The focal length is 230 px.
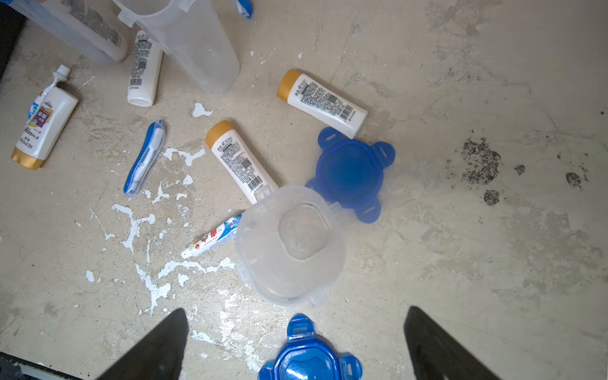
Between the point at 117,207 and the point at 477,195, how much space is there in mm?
492

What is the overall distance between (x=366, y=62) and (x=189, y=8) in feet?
0.744

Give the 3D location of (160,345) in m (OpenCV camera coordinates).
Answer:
(-0.049, 0.049, 0.075)

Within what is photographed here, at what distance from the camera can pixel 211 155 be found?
32.3 cm

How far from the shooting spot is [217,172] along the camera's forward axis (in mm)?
320

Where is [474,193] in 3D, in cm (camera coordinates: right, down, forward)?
(21.4, 0.4, 29.7)

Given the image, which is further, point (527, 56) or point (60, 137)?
point (60, 137)

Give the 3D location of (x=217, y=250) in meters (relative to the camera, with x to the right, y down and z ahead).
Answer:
(-0.120, 0.078, 0.308)

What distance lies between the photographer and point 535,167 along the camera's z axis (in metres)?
0.297

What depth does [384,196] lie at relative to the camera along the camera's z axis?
303mm

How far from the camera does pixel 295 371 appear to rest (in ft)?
0.908

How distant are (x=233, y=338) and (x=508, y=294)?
1.125ft

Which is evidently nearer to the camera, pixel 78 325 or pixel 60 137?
pixel 78 325

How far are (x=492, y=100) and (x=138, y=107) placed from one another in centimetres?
49.9

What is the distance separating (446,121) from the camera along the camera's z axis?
309mm

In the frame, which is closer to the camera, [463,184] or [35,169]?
[463,184]

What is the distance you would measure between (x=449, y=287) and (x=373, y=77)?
27.1 cm

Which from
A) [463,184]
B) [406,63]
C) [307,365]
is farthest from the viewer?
[406,63]

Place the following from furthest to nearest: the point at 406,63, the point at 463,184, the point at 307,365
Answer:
the point at 406,63 → the point at 463,184 → the point at 307,365

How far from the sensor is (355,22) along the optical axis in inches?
13.07

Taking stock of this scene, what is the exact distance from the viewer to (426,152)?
30.6cm

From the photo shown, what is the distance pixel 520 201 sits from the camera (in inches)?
11.55

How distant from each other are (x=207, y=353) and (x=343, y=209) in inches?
9.92
